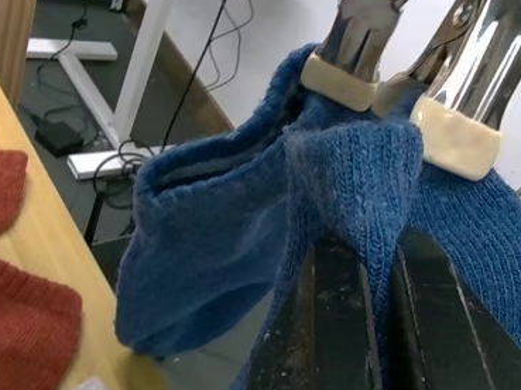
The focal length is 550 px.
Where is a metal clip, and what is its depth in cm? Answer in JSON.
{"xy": [342, 68], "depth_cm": 15.7}
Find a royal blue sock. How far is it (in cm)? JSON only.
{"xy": [362, 181], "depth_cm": 8.8}
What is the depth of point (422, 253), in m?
0.084
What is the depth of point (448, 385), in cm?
6.2
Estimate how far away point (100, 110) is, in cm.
134.5
